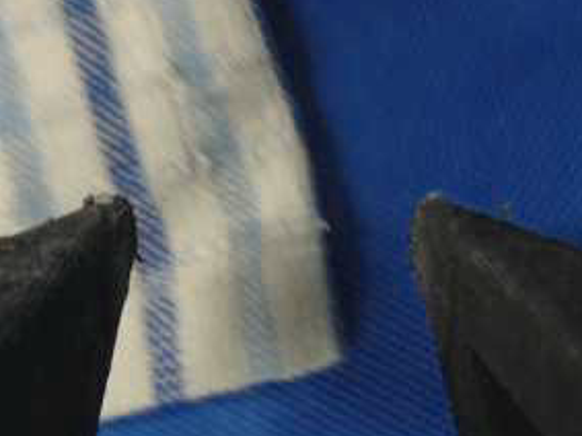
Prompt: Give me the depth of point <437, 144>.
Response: About 0.198 meters

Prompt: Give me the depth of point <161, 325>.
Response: About 0.193 meters

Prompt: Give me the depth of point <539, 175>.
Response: About 0.195 meters

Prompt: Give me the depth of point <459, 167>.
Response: About 0.197 meters

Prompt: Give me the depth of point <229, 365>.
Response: About 0.193 meters

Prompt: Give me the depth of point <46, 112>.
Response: About 0.196 meters

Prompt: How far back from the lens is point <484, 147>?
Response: About 0.197 meters

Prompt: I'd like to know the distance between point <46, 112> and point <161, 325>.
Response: About 0.036 meters

